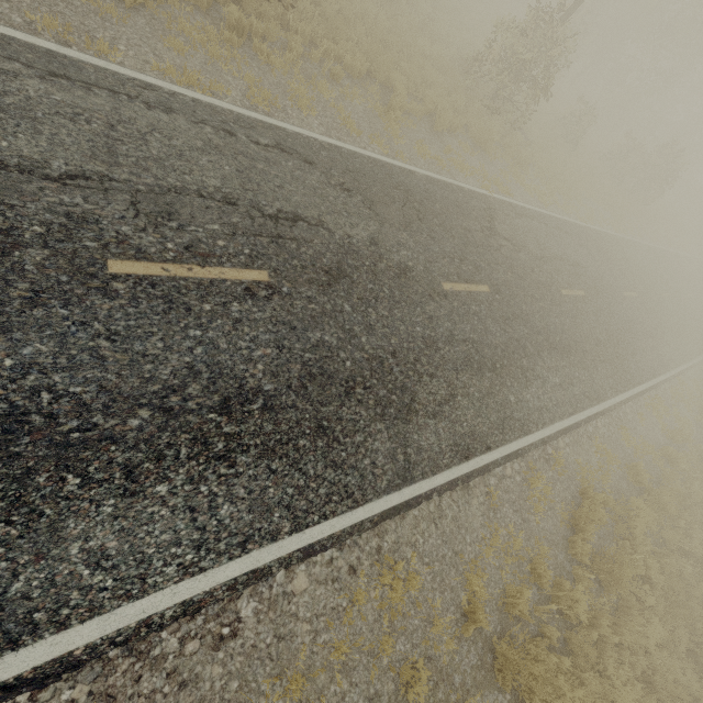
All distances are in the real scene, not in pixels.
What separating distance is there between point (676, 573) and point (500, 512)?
22.0ft

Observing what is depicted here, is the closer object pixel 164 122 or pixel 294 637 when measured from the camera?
pixel 294 637

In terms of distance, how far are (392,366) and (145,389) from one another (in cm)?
369

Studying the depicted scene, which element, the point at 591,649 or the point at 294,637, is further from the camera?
the point at 591,649

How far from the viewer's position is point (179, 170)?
17.1ft

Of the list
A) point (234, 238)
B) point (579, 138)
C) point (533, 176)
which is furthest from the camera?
point (579, 138)

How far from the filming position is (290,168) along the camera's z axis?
6.57 metres

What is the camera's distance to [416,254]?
7660mm

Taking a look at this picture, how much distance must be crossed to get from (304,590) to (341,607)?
1.87ft

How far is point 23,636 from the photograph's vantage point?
285 cm

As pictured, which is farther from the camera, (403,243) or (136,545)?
(403,243)

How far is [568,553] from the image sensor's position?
7117 millimetres

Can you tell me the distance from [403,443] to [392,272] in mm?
3302

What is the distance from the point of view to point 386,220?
754cm

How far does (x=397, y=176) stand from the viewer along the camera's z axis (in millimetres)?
8602

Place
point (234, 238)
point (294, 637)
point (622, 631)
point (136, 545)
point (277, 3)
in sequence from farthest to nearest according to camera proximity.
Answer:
point (277, 3) > point (622, 631) > point (234, 238) > point (294, 637) > point (136, 545)

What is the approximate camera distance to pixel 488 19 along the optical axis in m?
20.2

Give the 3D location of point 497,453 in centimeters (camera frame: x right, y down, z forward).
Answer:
(283, 198, 684)

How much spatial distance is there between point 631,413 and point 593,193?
12.9 m

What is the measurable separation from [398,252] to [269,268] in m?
3.06

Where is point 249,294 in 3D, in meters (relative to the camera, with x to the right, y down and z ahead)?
(-1.45, -0.81, 5.03)

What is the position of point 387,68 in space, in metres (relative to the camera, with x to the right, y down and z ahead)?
(1.05, -8.31, 10.33)

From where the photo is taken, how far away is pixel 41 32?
5074 millimetres
